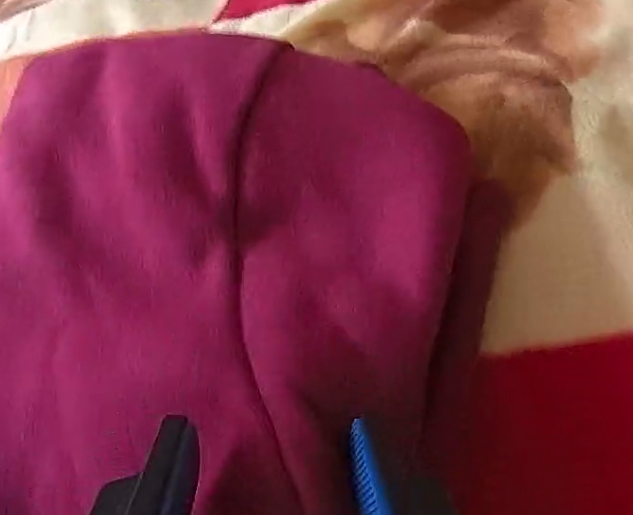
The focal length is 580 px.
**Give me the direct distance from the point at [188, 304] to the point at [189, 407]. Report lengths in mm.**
Around 29 millimeters.

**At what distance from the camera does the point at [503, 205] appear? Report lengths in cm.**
Around 20 centimeters.

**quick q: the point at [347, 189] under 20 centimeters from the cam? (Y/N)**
Y.

